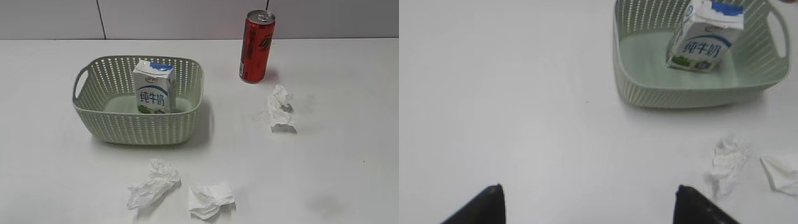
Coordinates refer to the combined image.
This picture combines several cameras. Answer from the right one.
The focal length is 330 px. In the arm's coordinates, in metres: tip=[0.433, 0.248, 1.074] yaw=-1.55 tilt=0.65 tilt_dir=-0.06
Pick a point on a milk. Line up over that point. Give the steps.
Milk: pixel (702, 35)
Going straight down, the gripper lands at: (569, 219)
Offset right in the image ~ 0.159 m
Offset up in the image ~ 0.223 m
Image right, in the arm's axes = (cos(yaw), sin(yaw)) = (cos(-1.55), sin(-1.55)) = (0.021, -1.000)
Image up, in the arm's axes = (-sin(yaw), cos(yaw)) = (1.000, 0.021)
Move = offset right * image right + offset up * image up = 0.159 * (0.021, -1.000) + 0.223 * (1.000, 0.021) = (0.226, -0.154) m
Target = tip + move = (0.433, 0.248) + (0.226, -0.154) = (0.659, 0.094) m
Length of the move = sqrt(0.226**2 + (-0.154)**2) = 0.273 m
Lined up before the move (within 0.02 m)? 0.273 >= 0.02, so no
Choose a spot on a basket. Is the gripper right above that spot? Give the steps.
Basket: pixel (689, 94)
Going straight down, the gripper lands at: (569, 219)
Offset right in the image ~ 0.140 m
Offset up in the image ~ 0.147 m
Image right, in the arm's axes = (cos(yaw), sin(yaw)) = (cos(-1.55), sin(-1.55)) = (0.021, -1.000)
Image up, in the arm's axes = (-sin(yaw), cos(yaw)) = (1.000, 0.021)
Move = offset right * image right + offset up * image up = 0.140 * (0.021, -1.000) + 0.147 * (1.000, 0.021) = (0.150, -0.137) m
Target = tip + move = (0.433, 0.248) + (0.150, -0.137) = (0.583, 0.111) m
Length of the move = sqrt(0.150**2 + (-0.137)**2) = 0.203 m
Lined up (within 0.02 m)? 0.203 >= 0.02, so no
